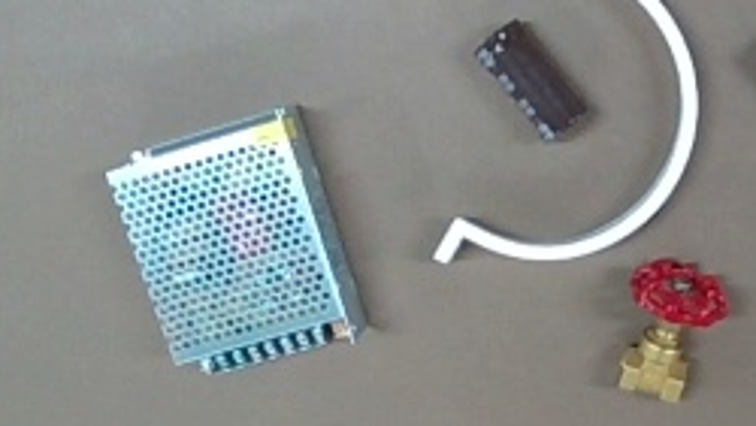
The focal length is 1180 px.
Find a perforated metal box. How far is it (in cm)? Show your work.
Pixel: (225, 209)
Edges: (200, 135), (271, 357)
Size in pixels = sqrt((271 - 200)^2 + (357 - 135)^2) = 233 px
Real size: about 12.4 cm
Depth = focal length * real size / size in pixels = 1180 * 12.4 / 233 = 62.8 cm
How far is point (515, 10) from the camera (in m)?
0.623
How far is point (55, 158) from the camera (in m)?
0.649
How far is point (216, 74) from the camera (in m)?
0.637
